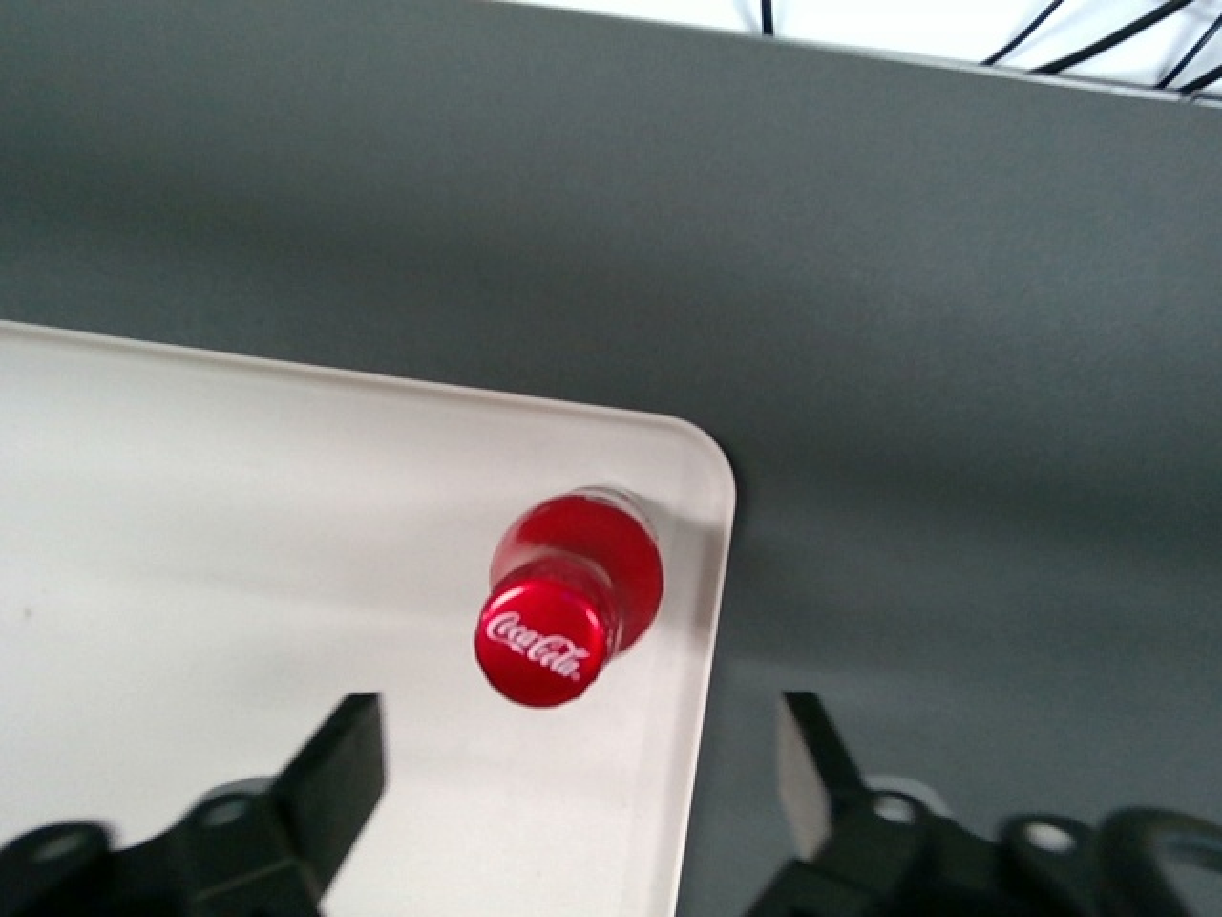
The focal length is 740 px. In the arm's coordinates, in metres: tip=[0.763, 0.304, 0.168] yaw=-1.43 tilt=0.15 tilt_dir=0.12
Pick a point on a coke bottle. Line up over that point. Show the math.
Coke bottle: pixel (566, 608)
Where the gripper would land: (579, 684)
Error right in the image ≈ -0.002 m
Error up in the image ≈ 0.019 m
Image right, in the arm's axes = (cos(yaw), sin(yaw)) = (cos(-1.43), sin(-1.43)) = (0.140, -0.990)
Image up, in the arm's axes = (-sin(yaw), cos(yaw)) = (0.990, 0.140)
Move = error right · image right + error up · image up = -0.002 · (0.140, -0.990) + 0.019 · (0.990, 0.140) = (0.019, 0.005) m
New position = tip + move = (0.763, 0.304) + (0.019, 0.005) = (0.782, 0.309) m
Length of the move = √(0.019² + 0.005²) = 0.01965 m
Already lined up (within 0.02 m)? 0.01965 < 0.02, so yes
